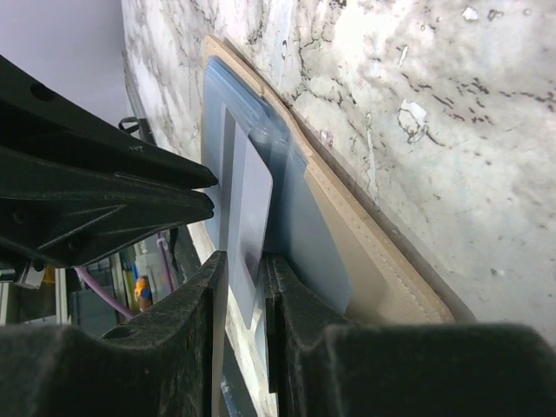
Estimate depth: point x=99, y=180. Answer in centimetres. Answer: About 14.7 cm.
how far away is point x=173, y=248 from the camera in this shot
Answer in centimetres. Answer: About 41.5 cm.
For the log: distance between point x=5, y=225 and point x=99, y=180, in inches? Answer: About 1.8 in.
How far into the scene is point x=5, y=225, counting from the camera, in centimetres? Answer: About 15.0 cm.
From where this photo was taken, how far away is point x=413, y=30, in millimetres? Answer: About 75 mm.
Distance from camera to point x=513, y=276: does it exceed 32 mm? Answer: Yes.
